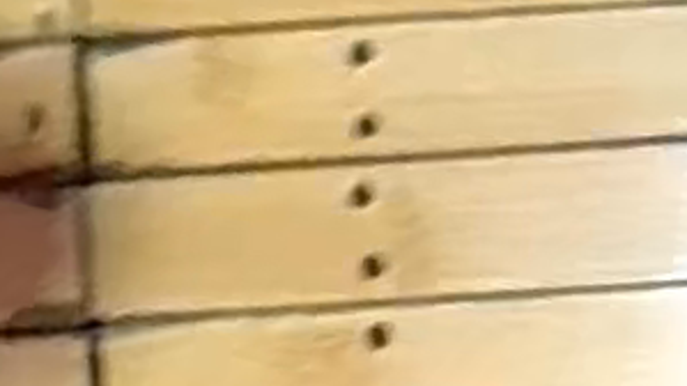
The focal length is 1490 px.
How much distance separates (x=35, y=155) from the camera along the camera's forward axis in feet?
1.00

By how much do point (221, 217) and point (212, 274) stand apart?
1.2cm

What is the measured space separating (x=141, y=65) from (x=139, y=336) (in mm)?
55

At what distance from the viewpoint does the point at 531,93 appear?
0.30 meters

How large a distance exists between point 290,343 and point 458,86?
62 mm

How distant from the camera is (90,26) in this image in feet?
1.01

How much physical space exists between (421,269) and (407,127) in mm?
29

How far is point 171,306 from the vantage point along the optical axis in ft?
0.99

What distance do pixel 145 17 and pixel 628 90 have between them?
99 millimetres

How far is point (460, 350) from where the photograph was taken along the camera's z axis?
301 millimetres

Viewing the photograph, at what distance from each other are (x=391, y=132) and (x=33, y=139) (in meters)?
0.07

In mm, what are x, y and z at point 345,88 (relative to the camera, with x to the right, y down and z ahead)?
(1, -21, 306)

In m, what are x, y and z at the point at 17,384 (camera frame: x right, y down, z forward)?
(-0.064, 0.038, 0.301)

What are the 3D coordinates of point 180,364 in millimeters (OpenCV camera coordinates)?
(-32, 34, 300)

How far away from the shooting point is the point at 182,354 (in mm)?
300

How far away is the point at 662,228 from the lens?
0.982 feet

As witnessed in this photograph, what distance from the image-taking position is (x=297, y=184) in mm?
304

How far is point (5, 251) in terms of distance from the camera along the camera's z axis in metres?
0.30
